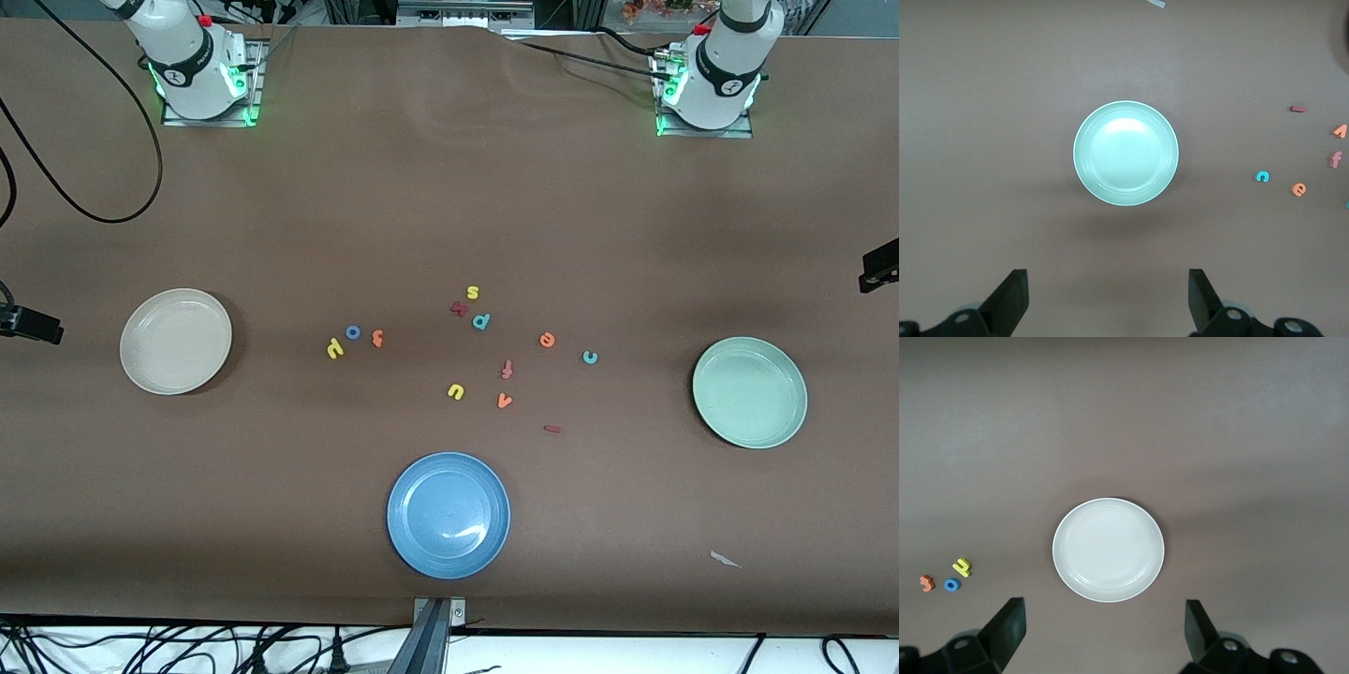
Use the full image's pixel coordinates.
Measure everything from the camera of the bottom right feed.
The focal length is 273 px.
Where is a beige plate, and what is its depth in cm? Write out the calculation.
Position in the image: (1108, 550)
Endpoints: (1052, 550), (1164, 550)
Size in pixels = 1164 - 1052 = 112 px
True size ≈ 19.9 cm
Depth = focal length * true size / size in pixels = 273 * 19.9 / 112 = 48.5 cm
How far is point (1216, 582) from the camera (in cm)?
52.6
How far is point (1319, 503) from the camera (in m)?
0.496
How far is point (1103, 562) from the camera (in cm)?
50.8
